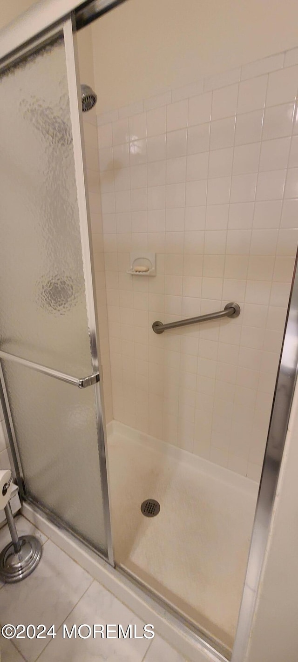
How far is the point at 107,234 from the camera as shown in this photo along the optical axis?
153cm

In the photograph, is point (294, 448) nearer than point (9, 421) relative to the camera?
Yes

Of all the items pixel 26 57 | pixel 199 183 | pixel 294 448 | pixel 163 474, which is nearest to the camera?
pixel 294 448

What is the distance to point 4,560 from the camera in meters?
1.11

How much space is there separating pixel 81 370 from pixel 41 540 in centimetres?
97

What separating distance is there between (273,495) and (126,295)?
1258mm

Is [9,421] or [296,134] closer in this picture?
[296,134]

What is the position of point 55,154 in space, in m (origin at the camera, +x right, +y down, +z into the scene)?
(-0.23, -0.43, 0.63)

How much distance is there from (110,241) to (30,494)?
1421 mm

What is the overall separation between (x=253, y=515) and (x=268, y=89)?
1847 mm

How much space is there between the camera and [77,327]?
759mm

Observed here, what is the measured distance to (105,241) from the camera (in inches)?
61.1

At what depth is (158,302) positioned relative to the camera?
4.78 feet

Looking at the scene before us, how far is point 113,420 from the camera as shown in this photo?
75.8 inches

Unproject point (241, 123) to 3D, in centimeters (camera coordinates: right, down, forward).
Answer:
(36, -82, 102)

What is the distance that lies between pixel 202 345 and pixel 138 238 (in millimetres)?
679

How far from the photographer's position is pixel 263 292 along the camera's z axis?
3.73 ft

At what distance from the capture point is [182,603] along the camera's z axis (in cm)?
97

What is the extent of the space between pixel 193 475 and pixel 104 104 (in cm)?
210

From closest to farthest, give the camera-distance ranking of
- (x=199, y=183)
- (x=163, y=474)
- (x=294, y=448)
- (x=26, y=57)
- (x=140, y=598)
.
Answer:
1. (x=294, y=448)
2. (x=26, y=57)
3. (x=140, y=598)
4. (x=199, y=183)
5. (x=163, y=474)

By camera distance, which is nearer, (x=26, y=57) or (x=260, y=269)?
(x=26, y=57)

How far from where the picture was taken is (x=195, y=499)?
1.40 metres

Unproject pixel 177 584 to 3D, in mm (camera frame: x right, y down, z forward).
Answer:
(113, 1005, 1026)
